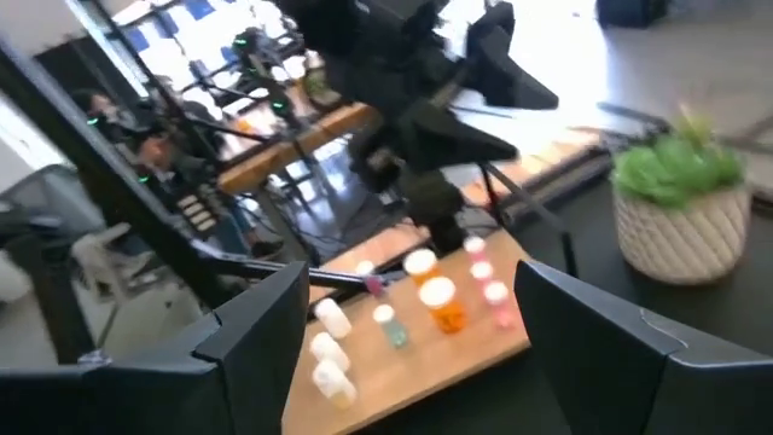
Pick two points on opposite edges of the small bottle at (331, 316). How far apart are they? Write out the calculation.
True size: about 6.4 cm
Edges: (319, 301), (346, 334)
Apparent size = sqrt((346 - 319)^2 + (334 - 301)^2) = 43 px
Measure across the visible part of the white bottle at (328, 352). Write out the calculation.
True size: about 6.4 cm
Edges: (314, 336), (345, 372)
Apparent size = sqrt((345 - 314)^2 + (372 - 336)^2) = 48 px
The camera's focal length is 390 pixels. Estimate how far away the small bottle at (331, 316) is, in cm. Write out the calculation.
Depth = focal length * true size / apparent size = 390 * 6.4 / 43 = 58.0 cm
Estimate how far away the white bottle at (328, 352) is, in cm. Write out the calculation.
Depth = focal length * true size / apparent size = 390 * 6.4 / 48 = 52.0 cm
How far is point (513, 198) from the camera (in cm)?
70.8
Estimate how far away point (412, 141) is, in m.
0.27
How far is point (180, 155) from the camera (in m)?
1.67
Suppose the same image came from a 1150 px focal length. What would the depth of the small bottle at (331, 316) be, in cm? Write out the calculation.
Depth = focal length * true size / apparent size = 1150 * 6.4 / 43 = 171.2 cm
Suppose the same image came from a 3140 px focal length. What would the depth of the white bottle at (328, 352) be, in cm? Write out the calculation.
Depth = focal length * true size / apparent size = 3140 * 6.4 / 48 = 418.7 cm
